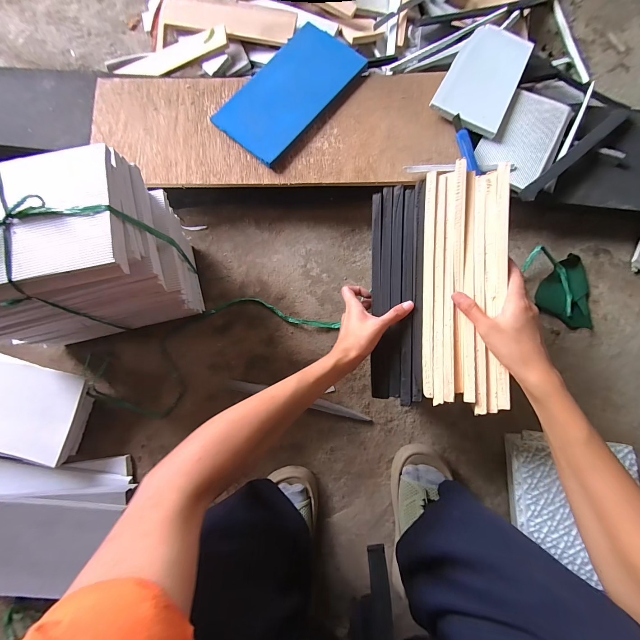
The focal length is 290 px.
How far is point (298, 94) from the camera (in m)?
0.535
